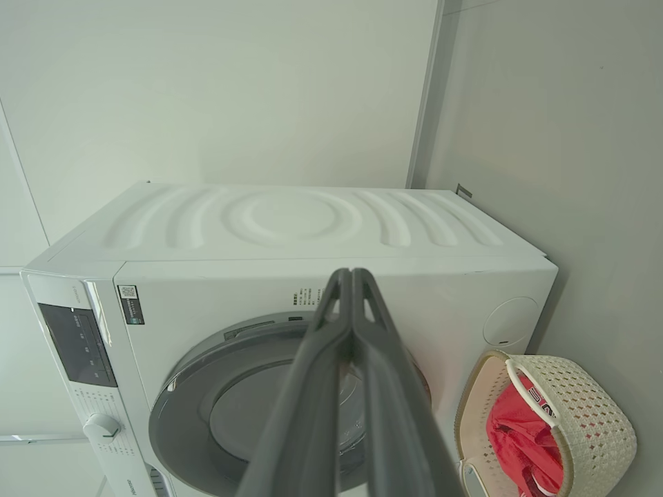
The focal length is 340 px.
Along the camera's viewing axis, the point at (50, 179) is 40.6 in out.
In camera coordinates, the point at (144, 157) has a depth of 40.7 in.
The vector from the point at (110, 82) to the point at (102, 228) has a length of 21.2 in.
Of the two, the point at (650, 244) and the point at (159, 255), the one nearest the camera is the point at (650, 244).
